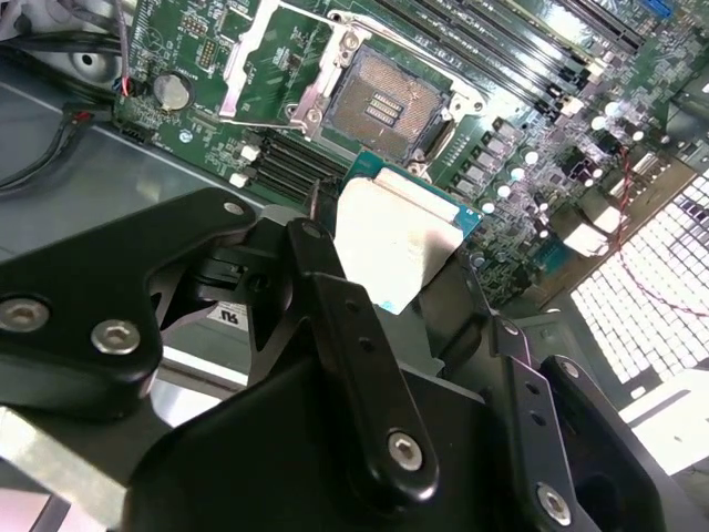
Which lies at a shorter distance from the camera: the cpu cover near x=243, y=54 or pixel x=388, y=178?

pixel x=388, y=178

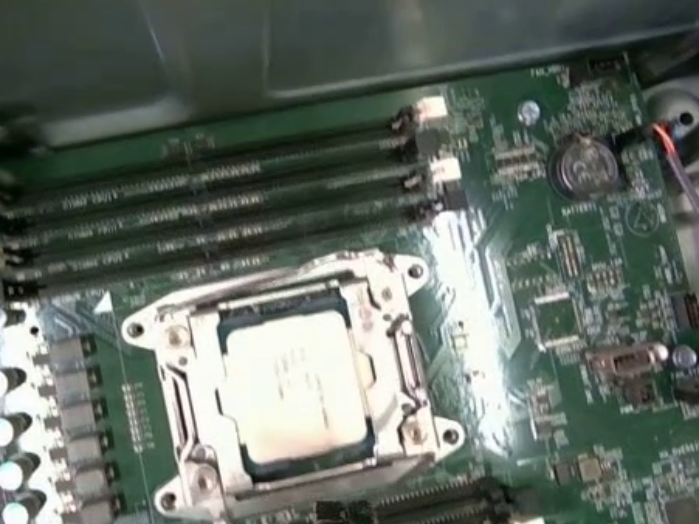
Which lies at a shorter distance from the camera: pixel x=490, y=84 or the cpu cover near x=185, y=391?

cpu cover near x=185, y=391

